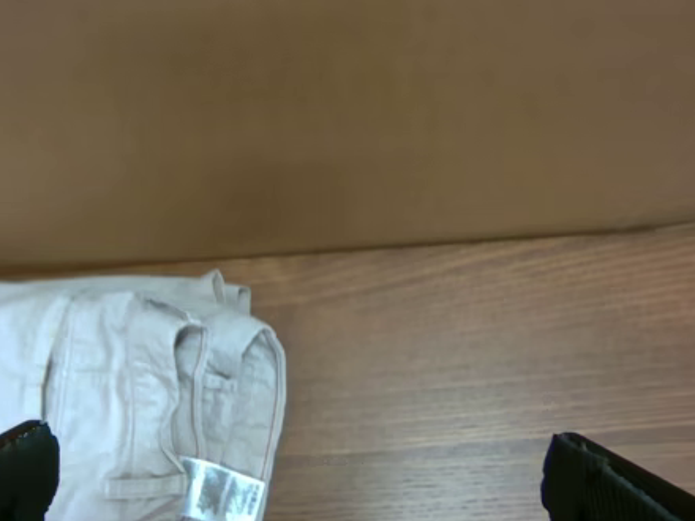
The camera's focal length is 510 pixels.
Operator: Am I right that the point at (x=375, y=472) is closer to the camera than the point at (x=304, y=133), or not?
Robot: Nope.
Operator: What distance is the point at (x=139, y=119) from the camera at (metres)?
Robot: 0.285 metres.
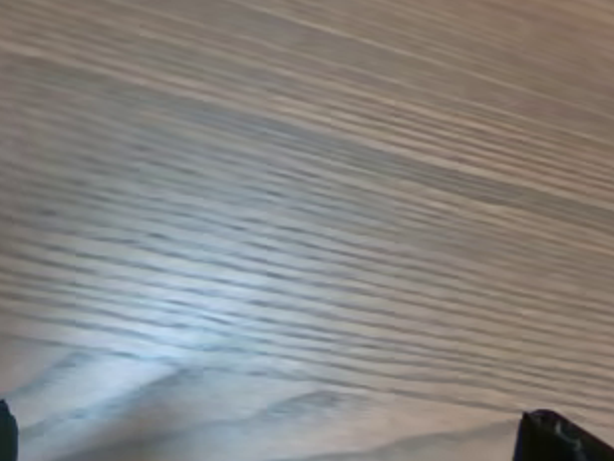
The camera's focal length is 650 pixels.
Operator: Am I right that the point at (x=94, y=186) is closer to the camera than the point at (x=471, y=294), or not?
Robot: Yep.
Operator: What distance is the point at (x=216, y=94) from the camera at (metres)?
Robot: 0.229 metres.
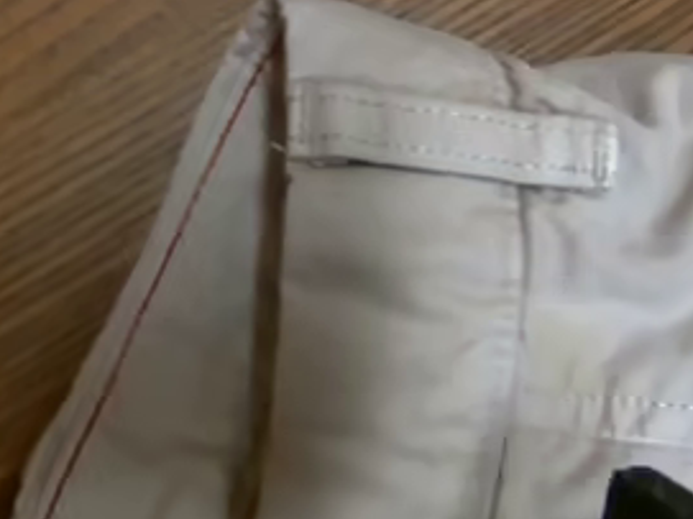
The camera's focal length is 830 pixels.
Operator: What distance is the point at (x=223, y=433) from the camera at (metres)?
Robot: 0.160 metres.
